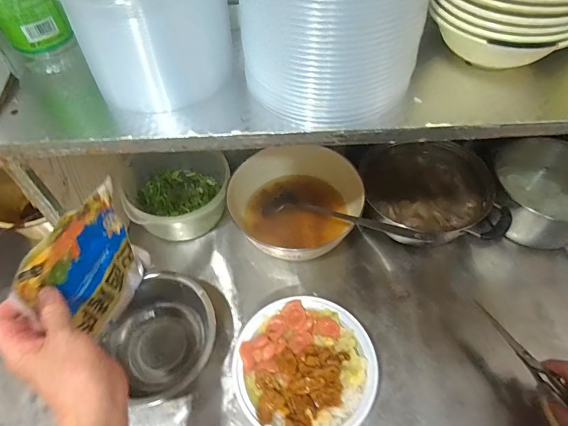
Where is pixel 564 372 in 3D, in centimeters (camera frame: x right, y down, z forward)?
(31.2, 17.7, 45.0)

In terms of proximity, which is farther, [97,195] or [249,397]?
[249,397]

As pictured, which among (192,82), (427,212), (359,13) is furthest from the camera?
(427,212)

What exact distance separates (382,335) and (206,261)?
0.955 ft

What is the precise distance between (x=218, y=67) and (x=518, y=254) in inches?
20.47

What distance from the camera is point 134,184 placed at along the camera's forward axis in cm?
66.0

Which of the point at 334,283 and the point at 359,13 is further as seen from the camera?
the point at 334,283

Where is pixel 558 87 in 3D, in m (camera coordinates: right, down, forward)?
(0.310, -0.142, 0.457)

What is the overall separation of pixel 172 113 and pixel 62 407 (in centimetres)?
30.2

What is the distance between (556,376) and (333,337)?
255mm

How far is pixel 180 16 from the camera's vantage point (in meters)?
0.369

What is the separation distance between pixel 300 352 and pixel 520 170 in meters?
0.494

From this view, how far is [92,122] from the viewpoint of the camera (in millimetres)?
505

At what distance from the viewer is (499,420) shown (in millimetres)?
485

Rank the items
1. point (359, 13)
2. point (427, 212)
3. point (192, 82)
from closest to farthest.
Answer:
1. point (359, 13)
2. point (192, 82)
3. point (427, 212)

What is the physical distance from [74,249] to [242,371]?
9.36 inches

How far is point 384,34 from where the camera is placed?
0.372 m

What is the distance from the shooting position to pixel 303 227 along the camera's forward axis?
0.630 m

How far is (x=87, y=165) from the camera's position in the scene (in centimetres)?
52.0

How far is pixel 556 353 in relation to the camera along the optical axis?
0.520 metres

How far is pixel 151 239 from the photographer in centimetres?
63.9

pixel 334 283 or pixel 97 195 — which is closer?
pixel 97 195

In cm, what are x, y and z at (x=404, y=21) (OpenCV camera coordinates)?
(11.1, -17.6, 37.0)
